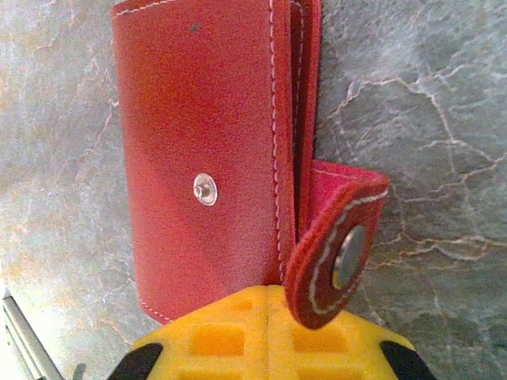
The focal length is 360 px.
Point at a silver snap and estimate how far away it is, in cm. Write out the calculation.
Pixel: (347, 263)
Endpoints: (336, 287), (362, 227)
Apparent size = sqrt((362 - 336)**2 + (287 - 227)**2) = 65 px
True size ~ 1.2 cm
Depth = focal length * true size / apparent size = 360 * 1.2 / 65 = 6.6 cm
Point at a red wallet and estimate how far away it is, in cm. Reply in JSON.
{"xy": [235, 209], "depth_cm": 8.9}
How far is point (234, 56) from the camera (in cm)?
8.1
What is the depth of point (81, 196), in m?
0.223
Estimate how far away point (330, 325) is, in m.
0.071
